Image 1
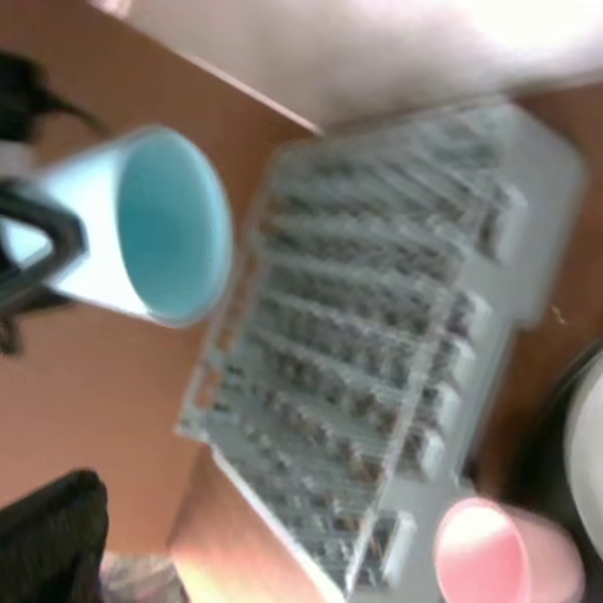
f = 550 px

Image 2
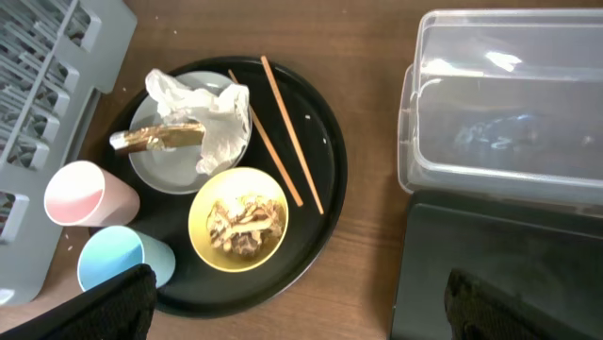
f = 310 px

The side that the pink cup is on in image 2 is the left.
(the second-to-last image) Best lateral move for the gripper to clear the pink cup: left.
